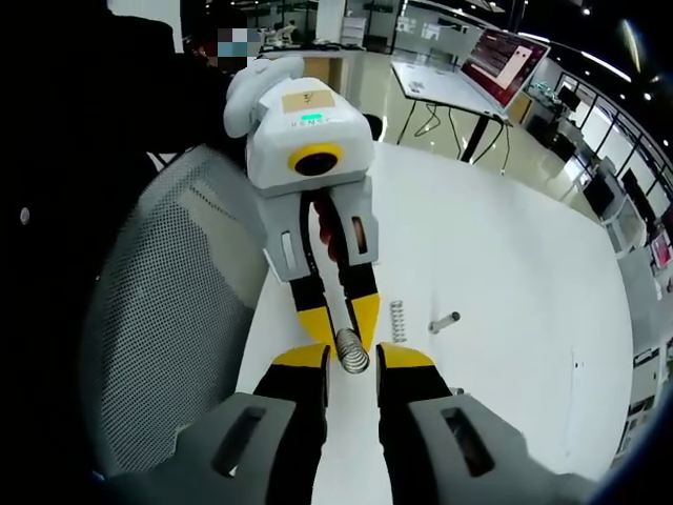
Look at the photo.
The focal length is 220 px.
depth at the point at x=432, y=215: 14.2in
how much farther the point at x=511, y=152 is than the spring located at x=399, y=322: 68.9in
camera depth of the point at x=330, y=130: 3.5in
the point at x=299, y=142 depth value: 3.5in
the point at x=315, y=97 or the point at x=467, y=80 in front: the point at x=315, y=97
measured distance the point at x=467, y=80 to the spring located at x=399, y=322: 27.5in
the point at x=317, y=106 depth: 3.5in
